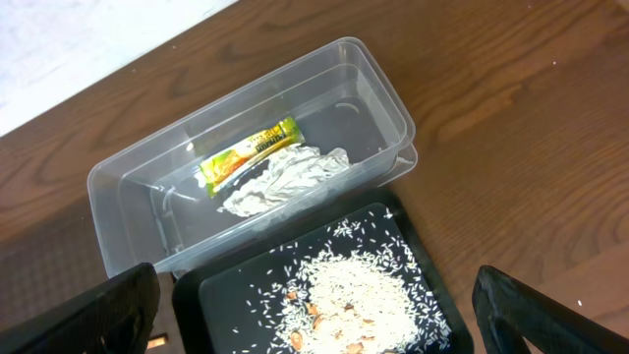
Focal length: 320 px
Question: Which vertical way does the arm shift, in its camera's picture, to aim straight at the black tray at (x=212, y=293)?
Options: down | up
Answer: down

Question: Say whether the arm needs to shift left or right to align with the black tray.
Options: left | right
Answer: left

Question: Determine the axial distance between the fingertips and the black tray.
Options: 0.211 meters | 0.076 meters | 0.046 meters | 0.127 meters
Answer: 0.211 meters

